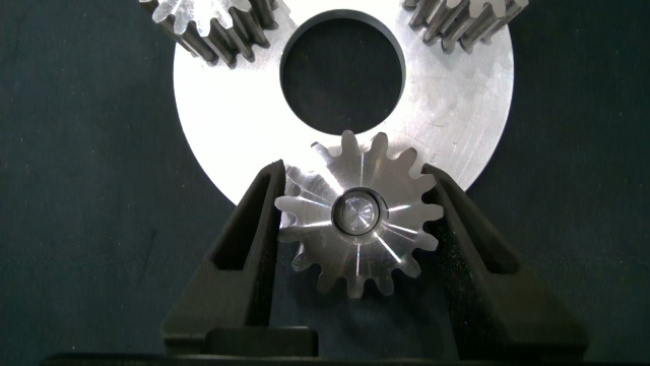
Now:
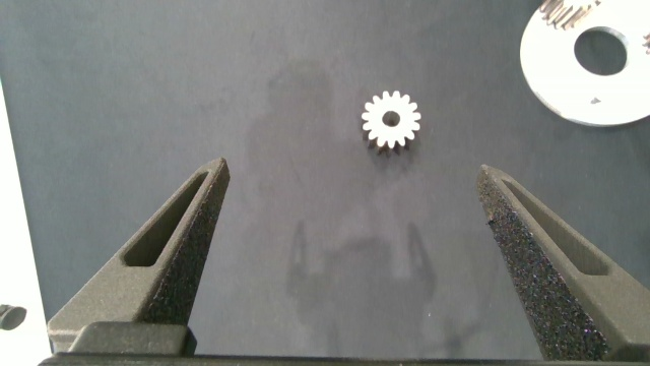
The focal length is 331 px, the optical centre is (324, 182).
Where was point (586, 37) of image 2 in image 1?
[308, 48]
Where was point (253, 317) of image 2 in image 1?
out of view
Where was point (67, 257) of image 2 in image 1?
out of view
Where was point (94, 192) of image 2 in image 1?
out of view
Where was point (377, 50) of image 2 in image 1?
out of view
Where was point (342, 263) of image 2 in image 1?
out of view
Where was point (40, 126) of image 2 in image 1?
out of view
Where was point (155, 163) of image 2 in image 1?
out of view
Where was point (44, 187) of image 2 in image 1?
out of view
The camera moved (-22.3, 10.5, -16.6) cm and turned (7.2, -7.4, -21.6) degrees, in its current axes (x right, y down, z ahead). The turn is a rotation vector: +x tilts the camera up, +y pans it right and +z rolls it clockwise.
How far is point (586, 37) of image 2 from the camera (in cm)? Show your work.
In image 1: (308, 48)
Lens distortion: small
With the camera's turn undone = (308, 48) rotated by (-7.2, 7.4, 21.6) degrees = (391, 103)
Shift in x = 391 - 586 = -195 px
Pixels from centre = 391 - 324 = 67 px
Depth = (focal length × move right - pixels from centre × move ahead) / shift = (331 × (-22.3) - 67 × (-16.6)) / (-195) = (-7381.3 - (-1112.2)) / (-195) = -6269.1 / (-195) = 32.1 cm
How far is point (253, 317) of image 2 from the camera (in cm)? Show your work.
In image 1: out of view, so can't triangulate
Depth by eye ≈ 30.1 cm
